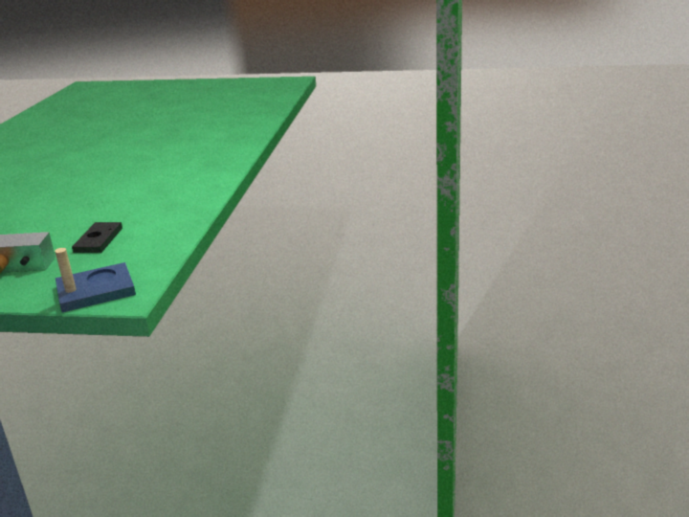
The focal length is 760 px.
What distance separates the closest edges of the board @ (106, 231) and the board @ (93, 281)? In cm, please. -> roughly 7.5 cm
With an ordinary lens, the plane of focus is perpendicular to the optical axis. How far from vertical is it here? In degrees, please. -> roughly 27°
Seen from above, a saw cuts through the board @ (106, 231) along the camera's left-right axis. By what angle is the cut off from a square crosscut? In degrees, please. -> roughly 8°
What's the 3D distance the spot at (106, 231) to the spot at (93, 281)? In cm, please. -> roughly 15.6 cm
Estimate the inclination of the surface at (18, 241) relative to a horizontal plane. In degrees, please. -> roughly 2°
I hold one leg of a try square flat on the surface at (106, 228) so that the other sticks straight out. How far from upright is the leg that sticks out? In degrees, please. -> roughly 0°
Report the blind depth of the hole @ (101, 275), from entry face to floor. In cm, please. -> roughly 0.5 cm
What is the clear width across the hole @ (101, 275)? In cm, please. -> roughly 3.8 cm
